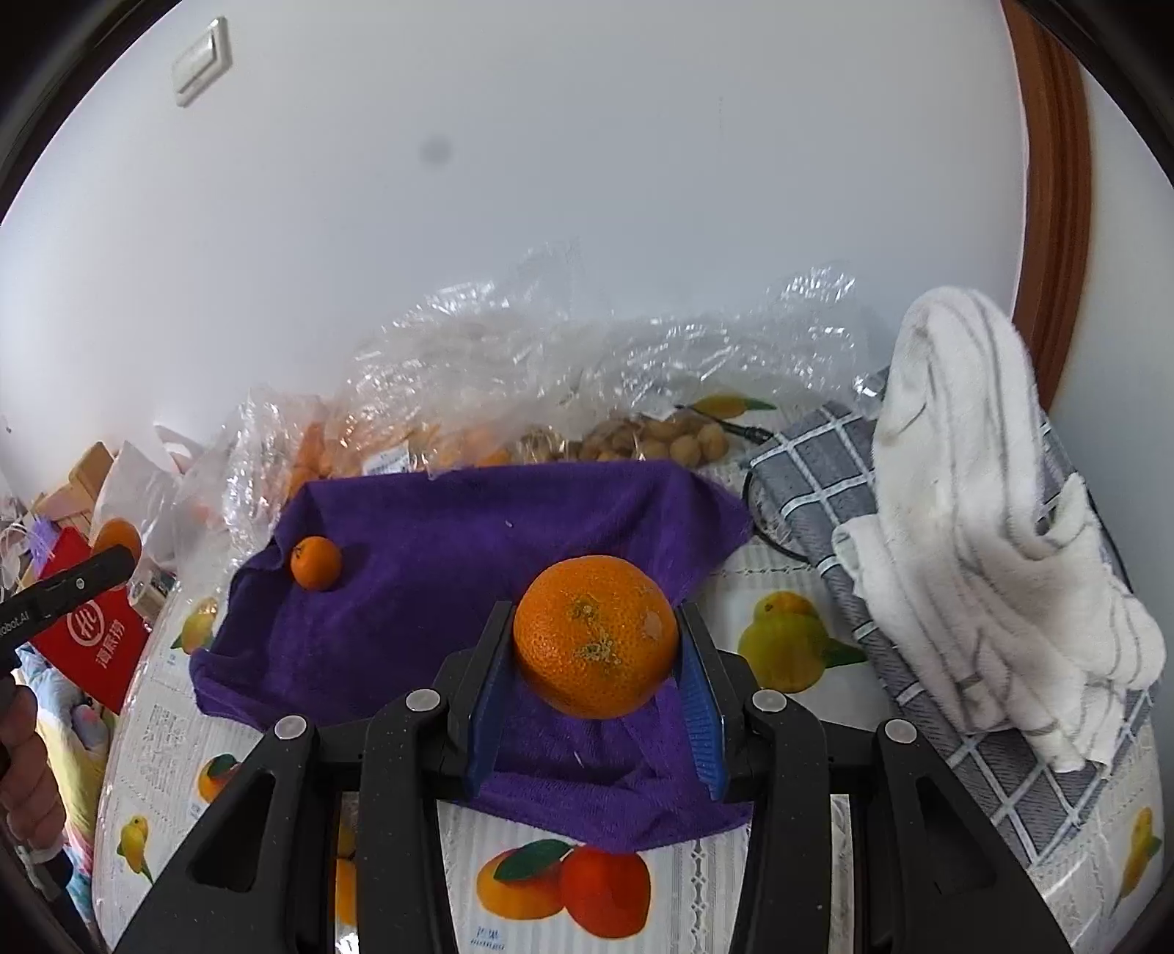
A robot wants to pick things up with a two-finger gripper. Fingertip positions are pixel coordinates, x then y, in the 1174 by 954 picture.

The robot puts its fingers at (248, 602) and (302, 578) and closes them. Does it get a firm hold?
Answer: No

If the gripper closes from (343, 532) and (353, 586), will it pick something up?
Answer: No

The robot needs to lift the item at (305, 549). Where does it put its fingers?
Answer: [[292, 587], [356, 559]]

